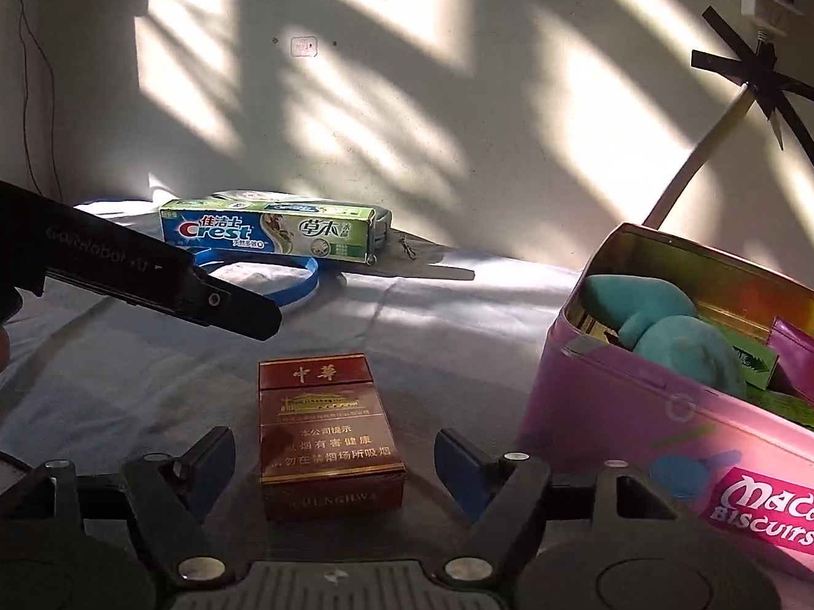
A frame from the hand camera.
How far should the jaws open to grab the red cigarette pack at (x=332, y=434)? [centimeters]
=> About 4.6cm.
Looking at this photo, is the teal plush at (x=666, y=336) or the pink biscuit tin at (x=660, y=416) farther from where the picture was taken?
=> The teal plush.
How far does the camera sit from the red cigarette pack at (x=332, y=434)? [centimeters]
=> About 15.9cm.
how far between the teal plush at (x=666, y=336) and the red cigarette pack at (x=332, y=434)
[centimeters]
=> About 15.9cm.
